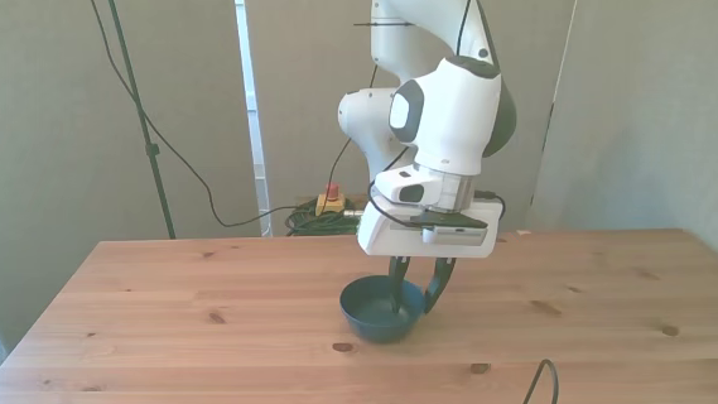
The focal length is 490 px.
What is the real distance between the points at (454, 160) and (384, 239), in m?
0.131
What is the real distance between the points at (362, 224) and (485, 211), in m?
0.168
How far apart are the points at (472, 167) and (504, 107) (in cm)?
13.2
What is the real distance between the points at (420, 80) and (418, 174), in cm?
13.1
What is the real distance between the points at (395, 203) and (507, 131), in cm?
20.8
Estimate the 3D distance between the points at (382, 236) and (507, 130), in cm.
23.3
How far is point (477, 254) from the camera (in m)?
0.700
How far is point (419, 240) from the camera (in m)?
0.666
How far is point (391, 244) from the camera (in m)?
0.658
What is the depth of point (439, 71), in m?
0.589
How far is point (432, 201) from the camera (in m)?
0.620
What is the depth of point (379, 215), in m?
0.627
